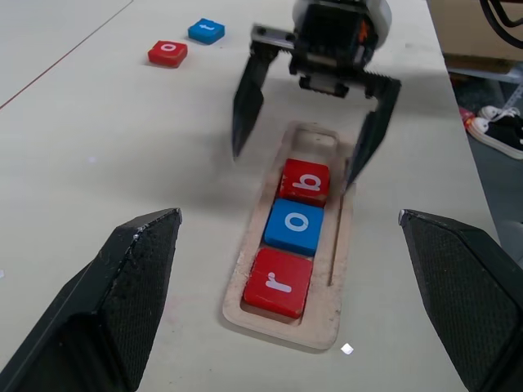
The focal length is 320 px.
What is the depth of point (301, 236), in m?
0.191
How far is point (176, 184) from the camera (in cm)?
22.0
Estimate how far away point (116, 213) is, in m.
0.202
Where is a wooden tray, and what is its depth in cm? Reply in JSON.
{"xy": [283, 330], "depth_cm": 16.1}
